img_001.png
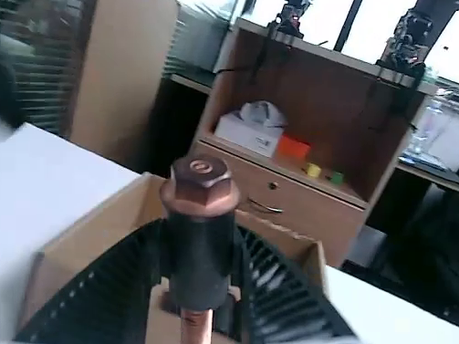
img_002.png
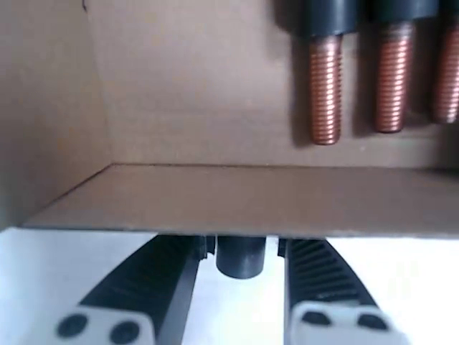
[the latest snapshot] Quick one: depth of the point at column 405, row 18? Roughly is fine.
It's about 4 inches away.
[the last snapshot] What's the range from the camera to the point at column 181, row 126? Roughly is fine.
Looks like 5 inches.
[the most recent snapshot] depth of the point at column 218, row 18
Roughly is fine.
4 inches, roughly.
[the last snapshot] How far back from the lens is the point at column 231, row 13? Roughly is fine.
Close to 4 inches.
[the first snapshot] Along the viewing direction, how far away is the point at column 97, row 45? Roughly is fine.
Around 36 inches.
